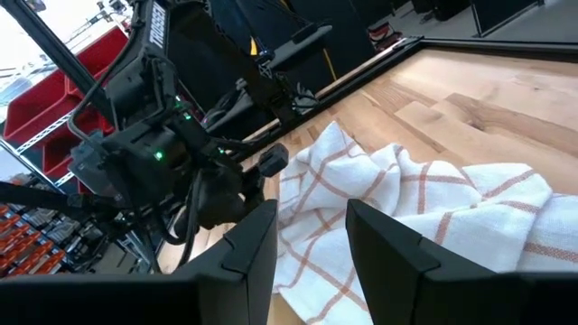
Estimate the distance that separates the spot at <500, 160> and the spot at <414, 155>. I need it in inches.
4.1 in.
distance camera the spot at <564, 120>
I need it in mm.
308 mm.
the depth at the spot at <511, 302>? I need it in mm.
38 mm.
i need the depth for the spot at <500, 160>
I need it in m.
0.314 m.
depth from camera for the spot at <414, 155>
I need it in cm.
40.2 cm.
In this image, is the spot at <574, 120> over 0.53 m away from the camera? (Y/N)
N.
